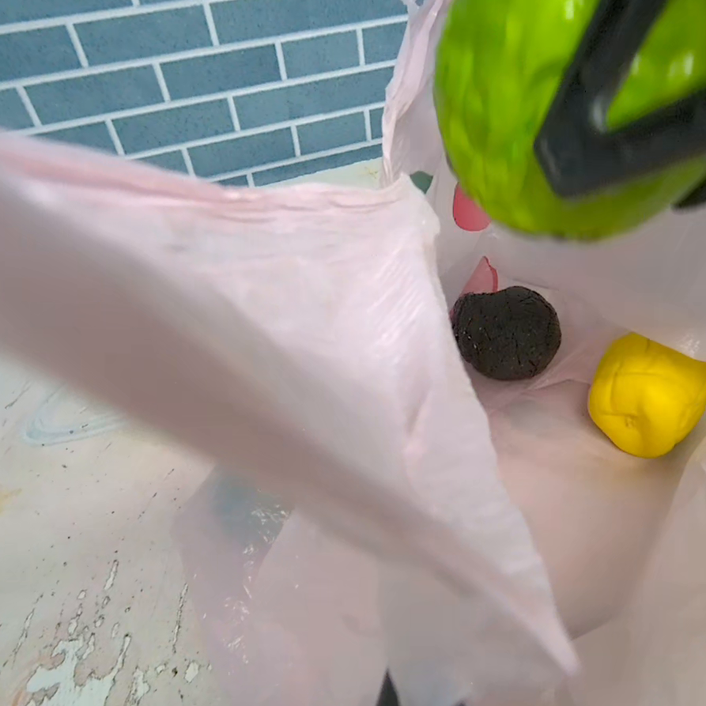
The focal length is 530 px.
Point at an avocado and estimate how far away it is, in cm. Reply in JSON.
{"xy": [504, 334], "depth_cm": 32.6}
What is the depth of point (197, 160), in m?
0.616
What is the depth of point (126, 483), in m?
0.342
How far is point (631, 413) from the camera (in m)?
0.289
